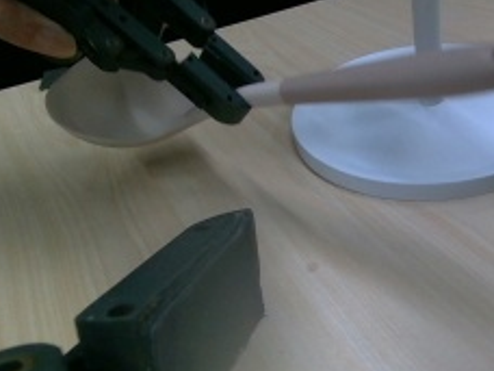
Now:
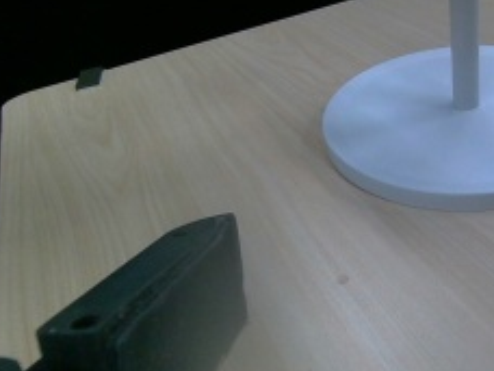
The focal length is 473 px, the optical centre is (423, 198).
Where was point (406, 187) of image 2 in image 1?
[372, 179]
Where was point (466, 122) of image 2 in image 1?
[431, 117]
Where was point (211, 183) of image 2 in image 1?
[181, 179]
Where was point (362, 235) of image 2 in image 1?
[331, 225]
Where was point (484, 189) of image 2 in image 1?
[446, 179]
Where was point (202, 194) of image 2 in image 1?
[173, 190]
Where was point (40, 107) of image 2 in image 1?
[2, 108]
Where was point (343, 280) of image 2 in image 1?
[313, 268]
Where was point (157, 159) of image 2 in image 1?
[126, 157]
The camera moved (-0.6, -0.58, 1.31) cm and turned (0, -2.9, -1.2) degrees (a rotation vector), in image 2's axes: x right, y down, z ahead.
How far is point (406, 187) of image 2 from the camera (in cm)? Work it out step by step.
In image 1: (372, 179)
Lens distortion: small
Corrected for the turn = (372, 179) rotated by (0, 2.9, 1.2) degrees = (397, 178)
Disparity in x = 397 - 406 = -9 px, too small to triangulate
Depth by eye ≈ 27.1 cm
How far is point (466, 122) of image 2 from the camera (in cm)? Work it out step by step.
In image 1: (431, 117)
Lens distortion: small
Corrected for the turn = (431, 117) rotated by (0, 2.9, 1.2) degrees = (457, 117)
Disparity in x = 457 - 466 = -9 px, too small to triangulate
Depth by eye ≈ 32.2 cm
